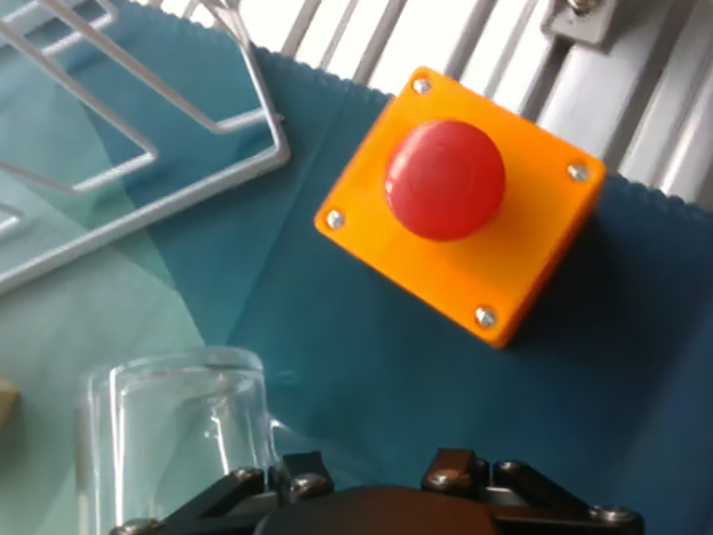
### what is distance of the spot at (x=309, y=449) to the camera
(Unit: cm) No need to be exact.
31

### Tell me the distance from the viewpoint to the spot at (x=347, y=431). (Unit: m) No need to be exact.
0.31

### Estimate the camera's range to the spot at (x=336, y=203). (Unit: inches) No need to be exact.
10

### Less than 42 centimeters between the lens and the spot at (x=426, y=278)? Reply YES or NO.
YES

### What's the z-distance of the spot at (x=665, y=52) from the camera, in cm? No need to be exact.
30

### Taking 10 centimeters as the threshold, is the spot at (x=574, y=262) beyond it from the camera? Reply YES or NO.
YES

